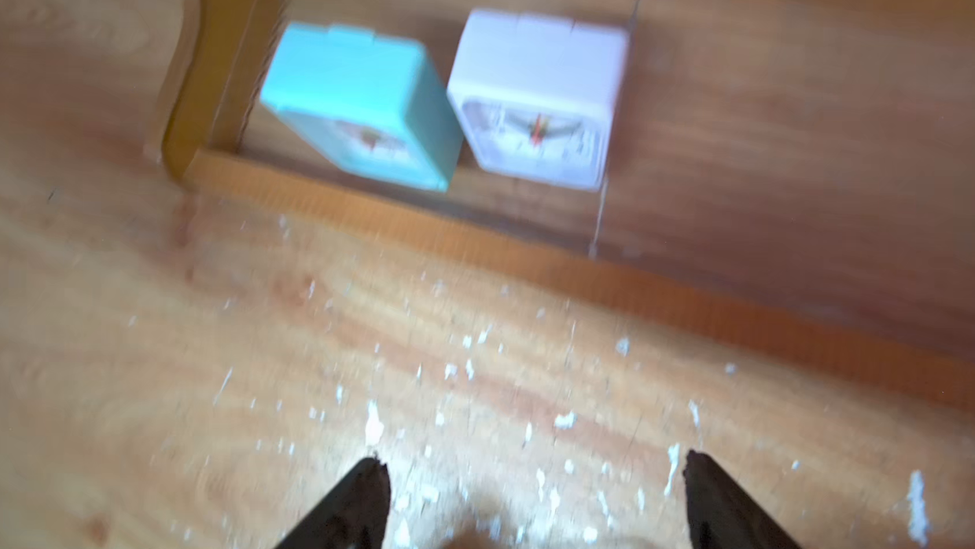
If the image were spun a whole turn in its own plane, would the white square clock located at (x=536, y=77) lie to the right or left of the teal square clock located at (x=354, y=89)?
Right
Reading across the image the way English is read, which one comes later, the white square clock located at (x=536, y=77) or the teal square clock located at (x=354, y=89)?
The white square clock
